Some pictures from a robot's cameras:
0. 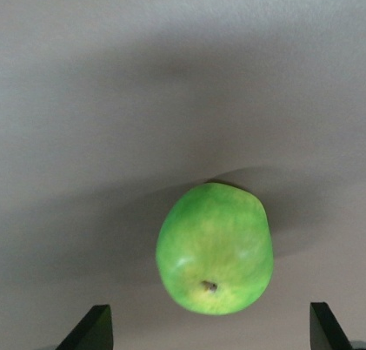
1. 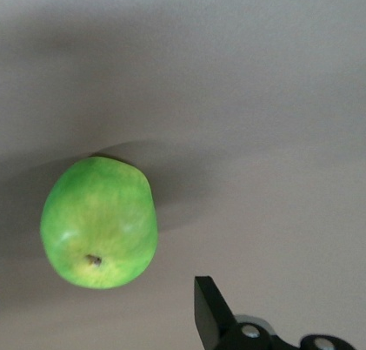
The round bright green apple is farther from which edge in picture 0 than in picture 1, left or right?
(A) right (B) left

B

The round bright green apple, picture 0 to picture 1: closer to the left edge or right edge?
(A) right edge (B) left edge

B

